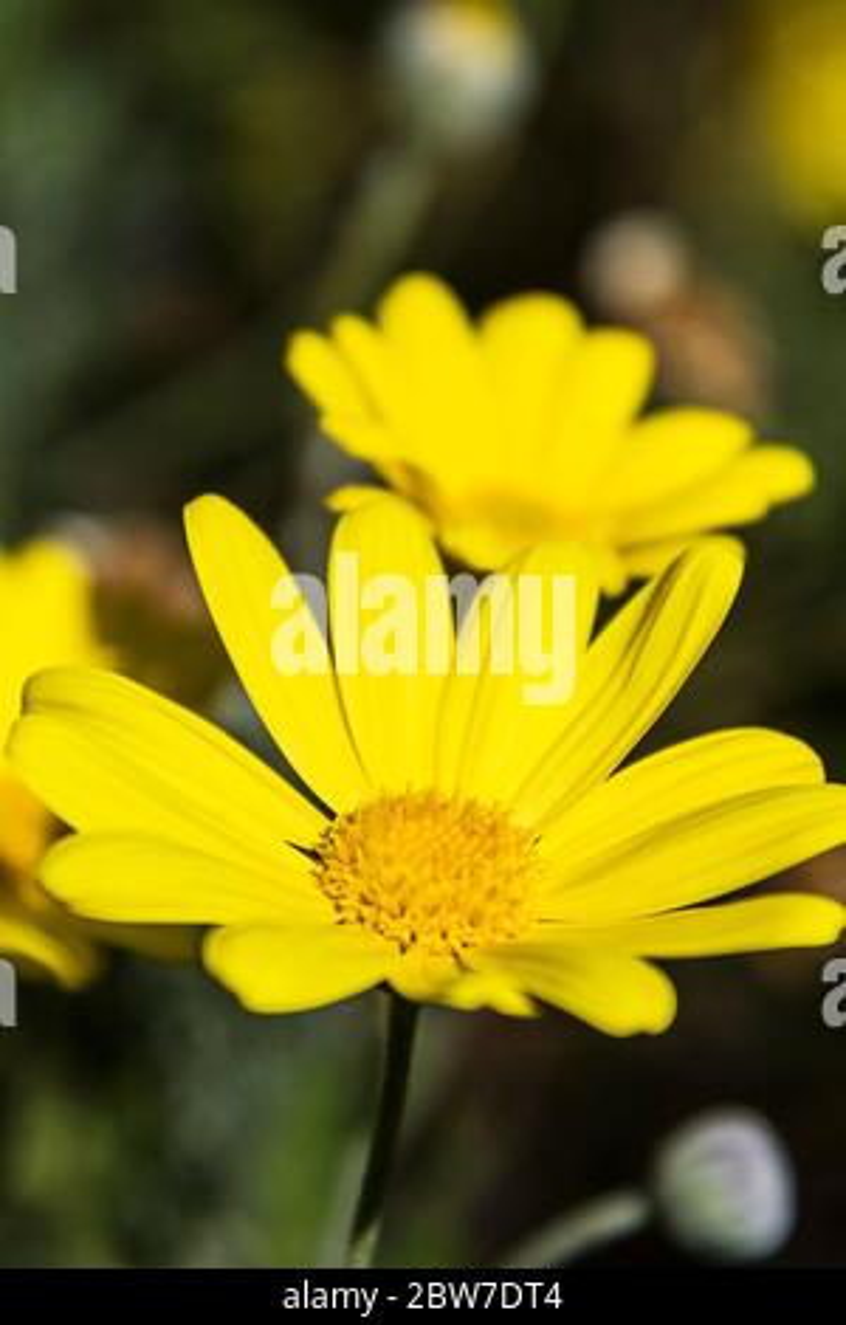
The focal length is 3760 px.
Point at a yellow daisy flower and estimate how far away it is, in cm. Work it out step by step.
Pixel: (531, 429)
Endpoints: (289, 356), (802, 491)
Size in the image = √((802 - 289)² + (491 - 356)²) = 530 px
True size ≈ 4.5 cm
Distance from the camera = focal length × true size / size in the image = 3760 × 4.5 / 530 = 31.9 cm
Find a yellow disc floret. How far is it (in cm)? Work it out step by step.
Pixel: (430, 872)
Endpoints: (317, 855), (534, 886)
Size in the image = √((534 - 317)² + (886 - 855)²) = 219 px
True size ≈ 1.5 cm
Distance from the camera = focal length × true size / size in the image = 3760 × 1.5 / 219 = 25.8 cm
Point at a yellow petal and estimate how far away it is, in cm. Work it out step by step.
Pixel: (272, 652)
Endpoints: (204, 497), (348, 807)
Size in the image = √((348 - 204)² + (807 - 497)²) = 342 px
True size ≈ 2.4 cm
Distance from the camera = focal length × true size / size in the image = 3760 × 2.4 / 342 = 26.4 cm
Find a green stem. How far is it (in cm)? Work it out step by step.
Pixel: (384, 1131)
Endpoints: (359, 1267), (404, 999)
Size in the image = √((404 - 359)² + (1267 - 999)²) = 272 px
True size ≈ 1.8 cm
Distance from the camera = focal length × true size / size in the image = 3760 × 1.8 / 272 = 24.9 cm
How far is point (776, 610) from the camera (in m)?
0.410
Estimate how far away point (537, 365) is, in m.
0.332
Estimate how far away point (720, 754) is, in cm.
26.1
